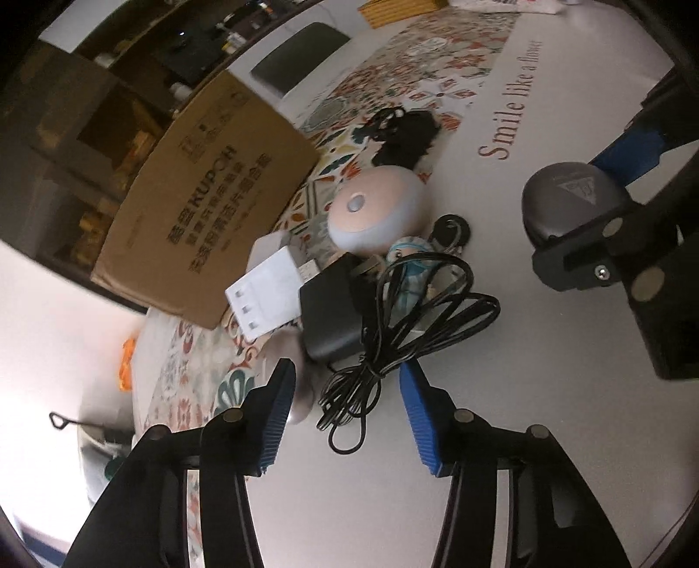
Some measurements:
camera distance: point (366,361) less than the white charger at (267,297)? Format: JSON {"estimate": true}
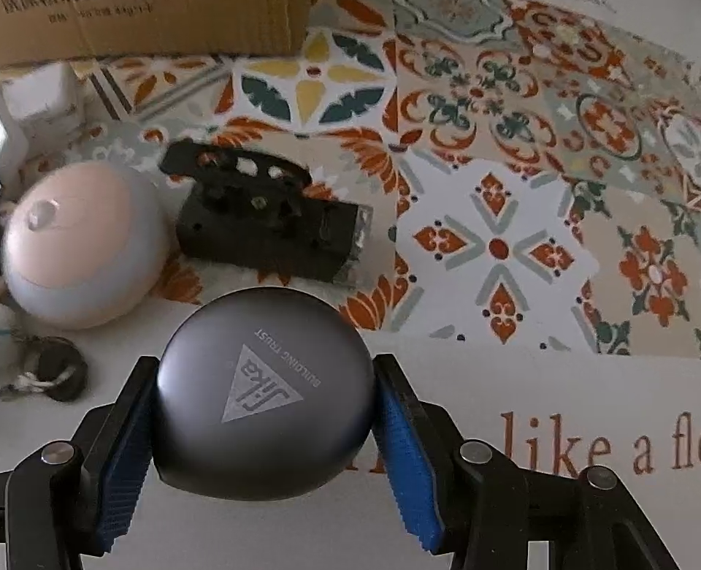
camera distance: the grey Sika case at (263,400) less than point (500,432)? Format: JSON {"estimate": true}
